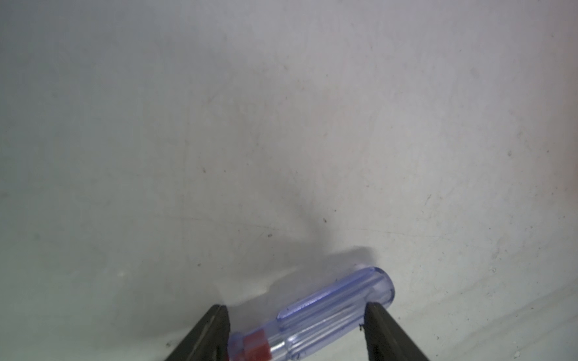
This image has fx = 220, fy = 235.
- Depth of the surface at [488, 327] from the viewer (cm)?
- About 16.8 centimetres
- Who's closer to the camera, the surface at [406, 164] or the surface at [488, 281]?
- The surface at [406, 164]
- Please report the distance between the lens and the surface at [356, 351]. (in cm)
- About 13.0 centimetres
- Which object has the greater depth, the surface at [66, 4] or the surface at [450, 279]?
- The surface at [450, 279]
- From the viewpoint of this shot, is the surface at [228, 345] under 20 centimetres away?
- Yes
